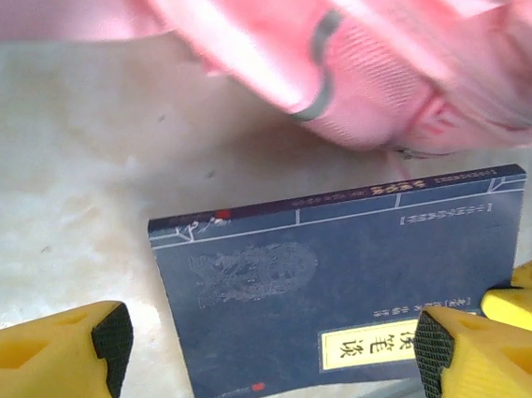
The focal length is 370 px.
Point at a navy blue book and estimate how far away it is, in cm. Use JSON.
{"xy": [305, 291], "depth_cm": 19.2}
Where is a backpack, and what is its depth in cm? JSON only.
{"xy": [412, 58], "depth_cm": 17.2}
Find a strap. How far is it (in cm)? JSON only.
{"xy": [20, 9], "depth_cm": 15.7}
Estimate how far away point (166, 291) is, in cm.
17.8
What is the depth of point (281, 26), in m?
0.151
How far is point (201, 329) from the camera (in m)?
0.192
